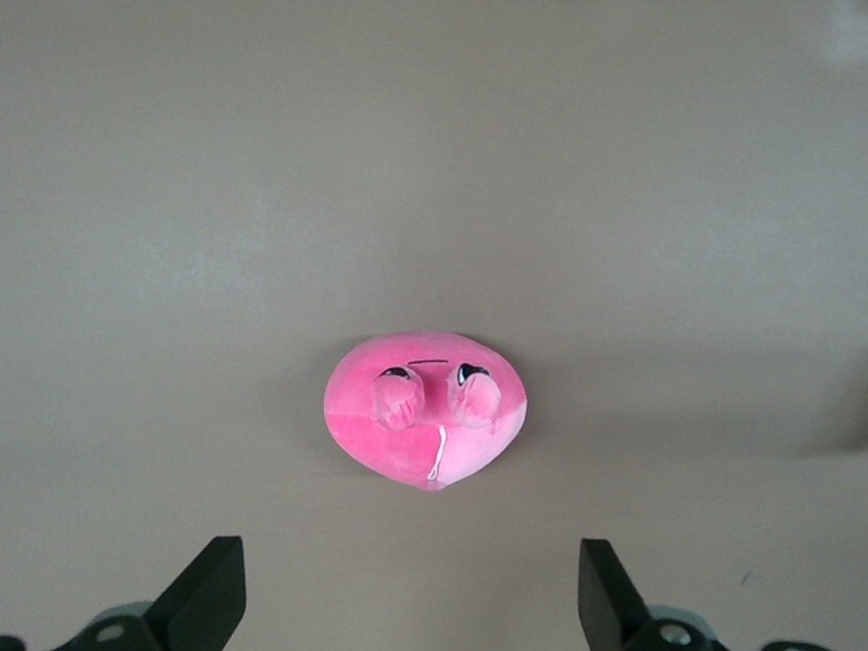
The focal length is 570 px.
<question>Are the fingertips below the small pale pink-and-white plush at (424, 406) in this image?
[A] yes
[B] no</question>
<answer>A</answer>
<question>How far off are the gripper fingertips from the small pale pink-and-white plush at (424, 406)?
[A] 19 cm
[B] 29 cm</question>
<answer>B</answer>
